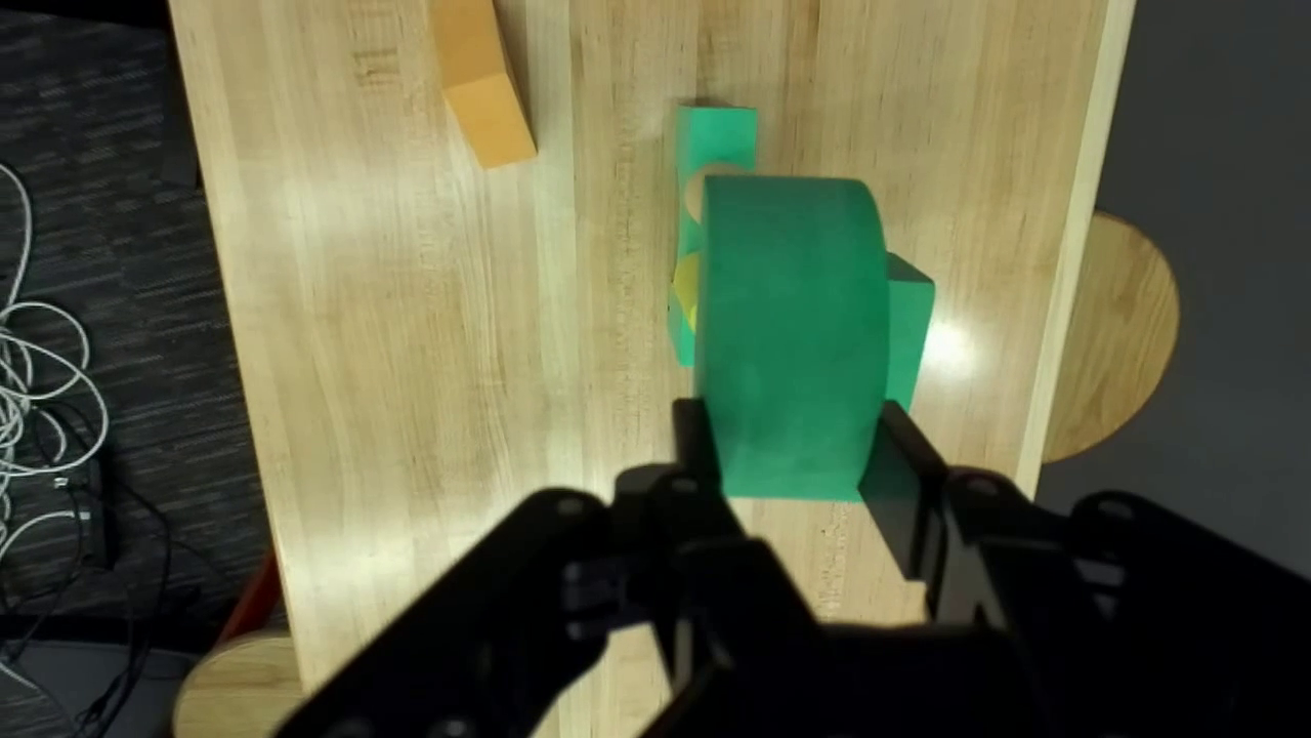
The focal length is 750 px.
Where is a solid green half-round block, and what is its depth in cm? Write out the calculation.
Pixel: (794, 257)
Edge pixels: (787, 497), (797, 178)
Apparent size = √((797 − 787)² + (497 − 178)²) = 319 px
Actual size ≈ 7.4 cm
Depth = focal length × actual size ÷ apparent size = 750 × 7.4 ÷ 319 = 17.4 cm
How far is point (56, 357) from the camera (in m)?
1.418
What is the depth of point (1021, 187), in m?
0.541
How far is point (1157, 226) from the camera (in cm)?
101.1
